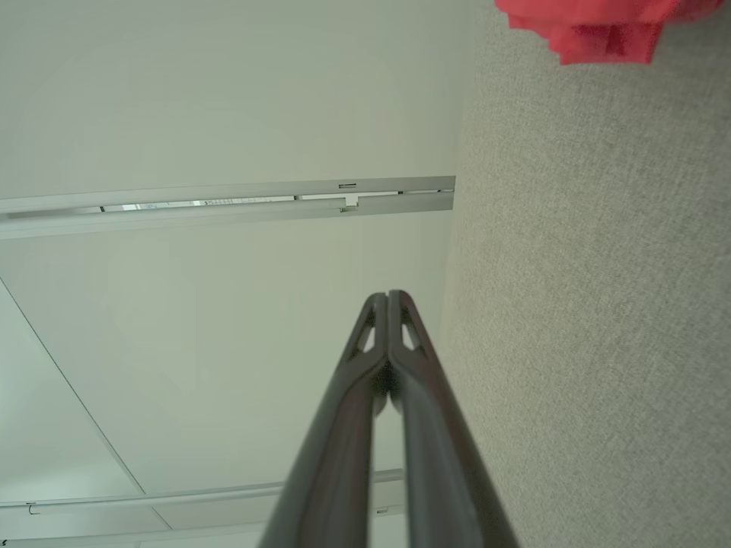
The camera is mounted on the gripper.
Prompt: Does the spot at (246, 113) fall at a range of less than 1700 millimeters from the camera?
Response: Yes

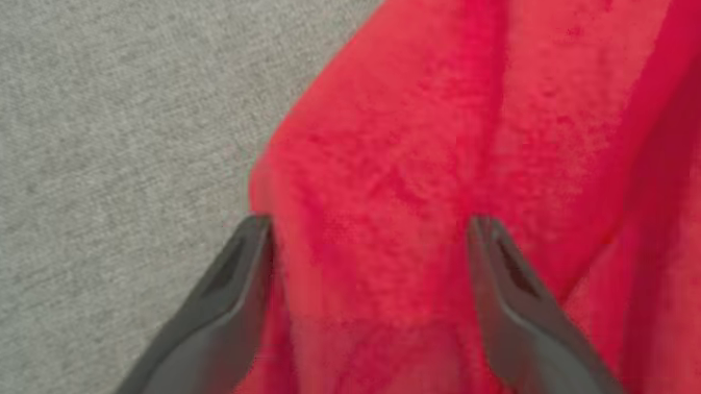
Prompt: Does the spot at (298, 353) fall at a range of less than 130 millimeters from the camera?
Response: Yes

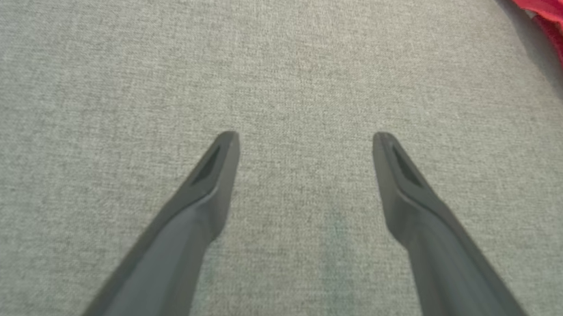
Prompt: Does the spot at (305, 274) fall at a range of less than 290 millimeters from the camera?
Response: Yes

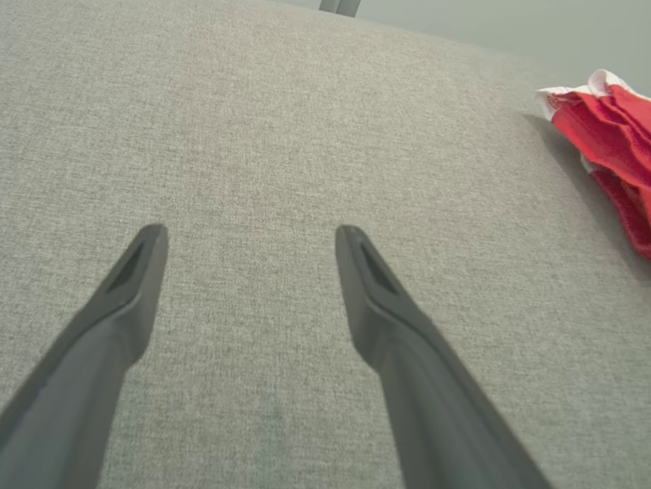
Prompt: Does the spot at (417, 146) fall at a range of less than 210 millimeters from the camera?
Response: No

